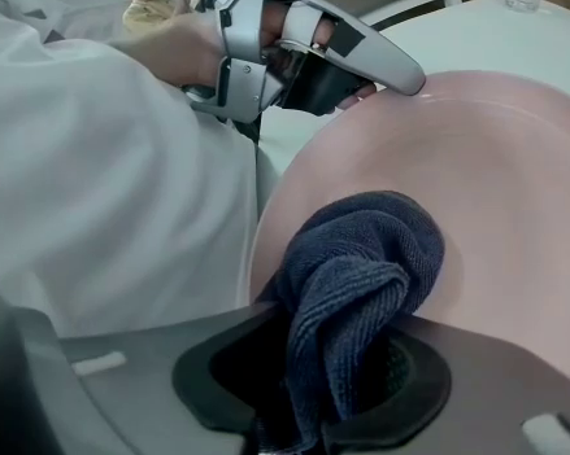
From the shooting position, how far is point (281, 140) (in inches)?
9.98

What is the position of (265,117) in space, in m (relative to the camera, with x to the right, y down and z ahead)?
(-0.037, -0.186, 0.304)

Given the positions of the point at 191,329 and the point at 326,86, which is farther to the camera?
the point at 326,86

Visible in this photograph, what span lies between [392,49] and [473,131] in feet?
0.28

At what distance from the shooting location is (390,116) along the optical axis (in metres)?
0.12

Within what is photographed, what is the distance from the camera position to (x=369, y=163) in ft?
0.47

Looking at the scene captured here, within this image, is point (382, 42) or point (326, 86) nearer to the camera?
point (382, 42)

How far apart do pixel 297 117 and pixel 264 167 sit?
93mm

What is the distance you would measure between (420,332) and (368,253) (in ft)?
0.13

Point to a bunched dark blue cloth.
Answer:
(355, 271)

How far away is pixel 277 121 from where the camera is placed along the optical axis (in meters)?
0.28

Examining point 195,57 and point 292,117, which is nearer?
point 195,57

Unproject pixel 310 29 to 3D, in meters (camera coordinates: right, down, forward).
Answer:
(0.011, -0.119, 0.083)

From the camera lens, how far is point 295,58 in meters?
0.12

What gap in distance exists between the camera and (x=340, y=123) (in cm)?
14.2

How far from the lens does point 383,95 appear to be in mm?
119

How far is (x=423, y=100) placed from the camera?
10.7cm
